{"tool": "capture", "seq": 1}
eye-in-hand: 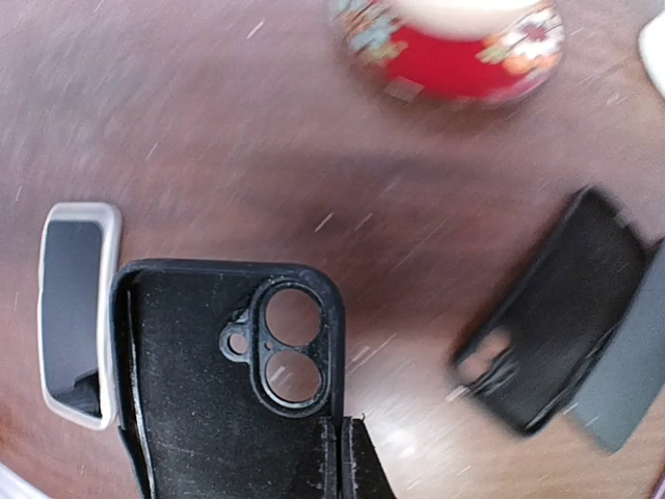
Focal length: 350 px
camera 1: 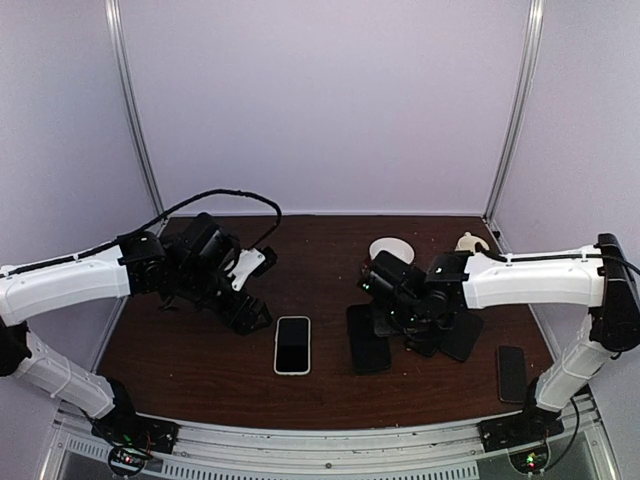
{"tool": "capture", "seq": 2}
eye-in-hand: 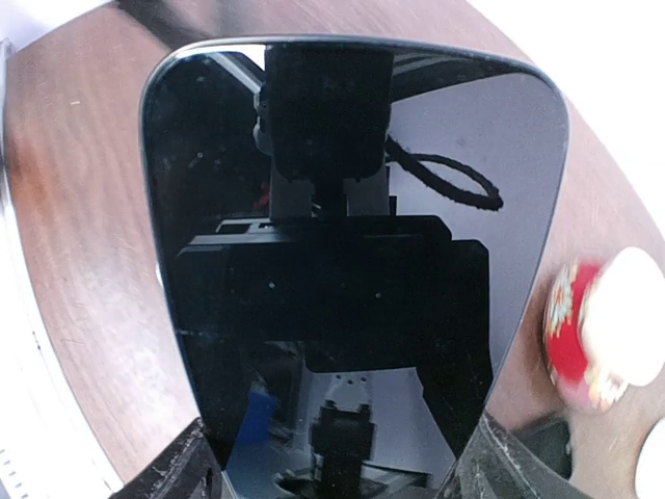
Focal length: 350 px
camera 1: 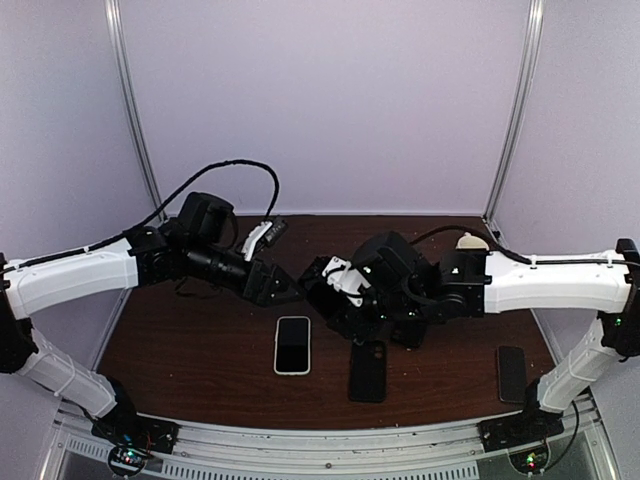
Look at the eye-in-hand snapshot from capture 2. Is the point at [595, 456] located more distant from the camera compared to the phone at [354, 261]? yep
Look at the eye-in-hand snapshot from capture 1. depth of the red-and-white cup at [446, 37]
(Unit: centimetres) I'd say 18.9 cm.
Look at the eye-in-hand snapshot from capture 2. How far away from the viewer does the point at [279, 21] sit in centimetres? The depth is 37.4 cm.
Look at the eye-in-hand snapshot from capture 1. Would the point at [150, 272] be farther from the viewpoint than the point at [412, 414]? nope
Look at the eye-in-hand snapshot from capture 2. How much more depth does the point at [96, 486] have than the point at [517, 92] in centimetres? Something like 14.0 cm.
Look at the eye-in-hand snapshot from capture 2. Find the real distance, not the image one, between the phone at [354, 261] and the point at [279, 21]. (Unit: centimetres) Approximately 43.0 cm.
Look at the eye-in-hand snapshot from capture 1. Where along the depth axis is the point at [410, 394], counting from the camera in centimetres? Its depth is about 18.2 cm.
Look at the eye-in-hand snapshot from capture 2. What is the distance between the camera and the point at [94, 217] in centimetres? Its depth is about 26.1 cm.
